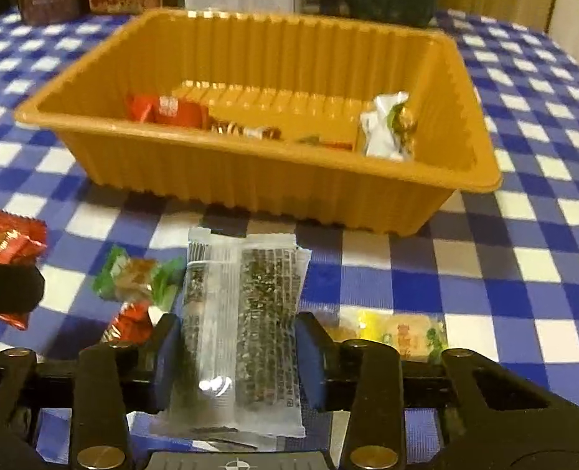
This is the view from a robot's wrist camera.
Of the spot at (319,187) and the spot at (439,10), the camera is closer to the spot at (319,187).
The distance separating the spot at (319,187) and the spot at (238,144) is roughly 2.0 inches.
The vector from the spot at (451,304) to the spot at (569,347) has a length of 2.9 inches.
